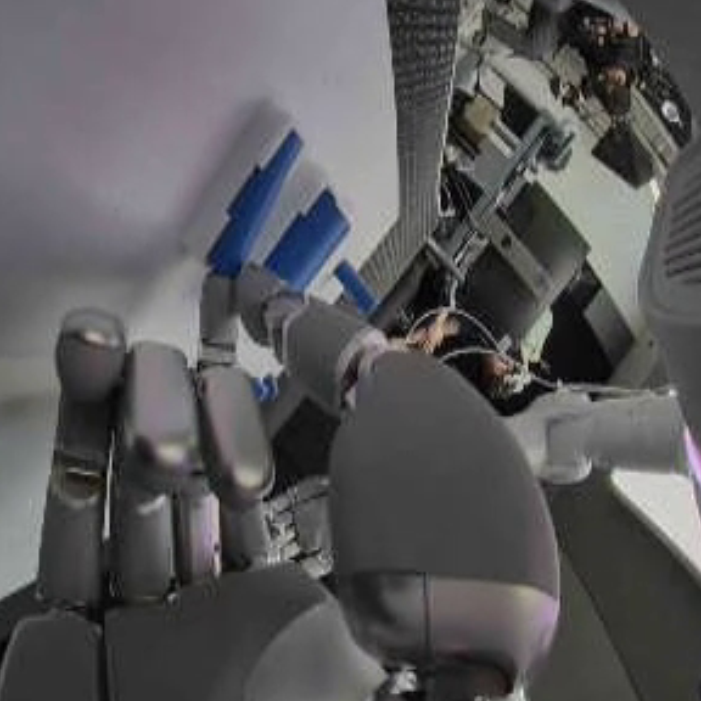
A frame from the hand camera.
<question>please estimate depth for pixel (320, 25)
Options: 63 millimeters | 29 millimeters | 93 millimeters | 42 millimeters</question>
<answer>93 millimeters</answer>
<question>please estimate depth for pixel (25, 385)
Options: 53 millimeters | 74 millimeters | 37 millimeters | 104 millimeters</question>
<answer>74 millimeters</answer>
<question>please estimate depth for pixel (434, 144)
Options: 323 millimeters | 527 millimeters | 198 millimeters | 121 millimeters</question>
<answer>323 millimeters</answer>
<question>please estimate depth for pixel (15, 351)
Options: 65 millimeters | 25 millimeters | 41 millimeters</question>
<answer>65 millimeters</answer>
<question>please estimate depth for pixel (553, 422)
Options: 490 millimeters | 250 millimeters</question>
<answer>490 millimeters</answer>
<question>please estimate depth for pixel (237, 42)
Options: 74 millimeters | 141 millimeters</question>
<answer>74 millimeters</answer>
